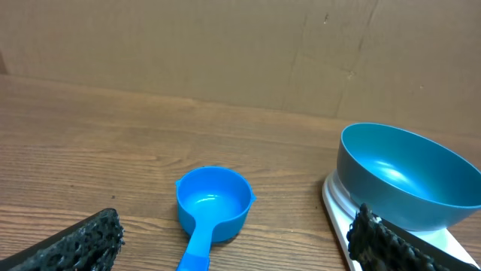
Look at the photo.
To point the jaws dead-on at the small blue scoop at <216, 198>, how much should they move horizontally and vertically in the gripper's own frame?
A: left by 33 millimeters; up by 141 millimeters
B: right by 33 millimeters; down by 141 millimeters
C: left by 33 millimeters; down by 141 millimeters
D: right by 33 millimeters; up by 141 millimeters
C: left by 33 millimeters; down by 141 millimeters
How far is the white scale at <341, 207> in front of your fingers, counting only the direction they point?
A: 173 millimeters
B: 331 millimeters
A: 173 millimeters
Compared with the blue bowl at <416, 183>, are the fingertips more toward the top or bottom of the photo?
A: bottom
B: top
A: bottom
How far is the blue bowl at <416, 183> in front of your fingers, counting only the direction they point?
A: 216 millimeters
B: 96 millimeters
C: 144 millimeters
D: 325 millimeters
A: 216 millimeters
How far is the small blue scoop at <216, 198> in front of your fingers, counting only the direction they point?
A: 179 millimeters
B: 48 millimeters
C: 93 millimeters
A: 179 millimeters
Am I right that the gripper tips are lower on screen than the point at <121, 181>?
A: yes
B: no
A: yes
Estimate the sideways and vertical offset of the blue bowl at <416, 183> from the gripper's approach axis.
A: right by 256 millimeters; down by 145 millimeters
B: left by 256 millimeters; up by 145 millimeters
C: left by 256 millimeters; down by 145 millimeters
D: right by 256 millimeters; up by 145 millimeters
A: right by 256 millimeters; down by 145 millimeters
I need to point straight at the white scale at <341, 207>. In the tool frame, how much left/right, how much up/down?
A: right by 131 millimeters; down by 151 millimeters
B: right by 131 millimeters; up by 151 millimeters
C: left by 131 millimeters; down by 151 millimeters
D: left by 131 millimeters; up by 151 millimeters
A: right by 131 millimeters; down by 151 millimeters
